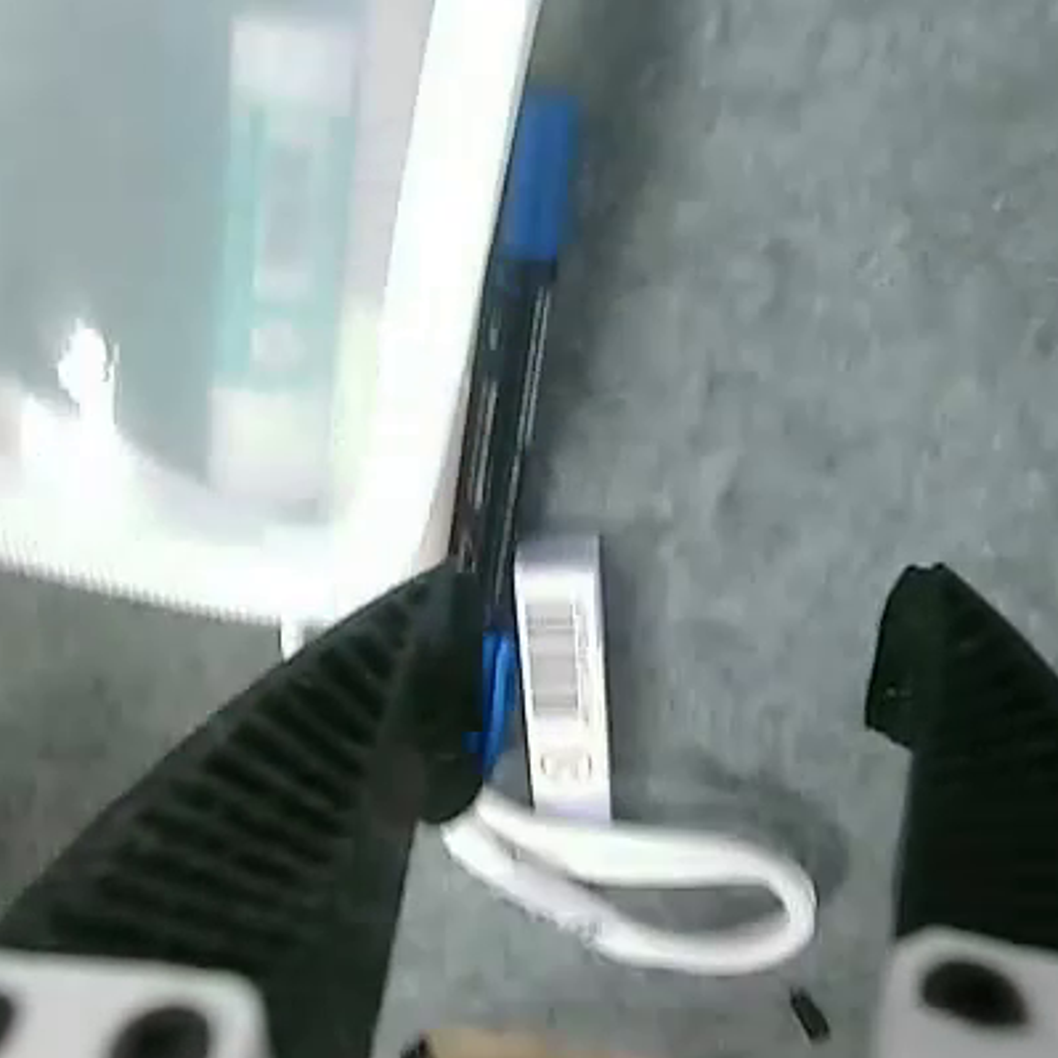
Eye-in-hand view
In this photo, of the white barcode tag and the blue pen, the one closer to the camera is the blue pen.
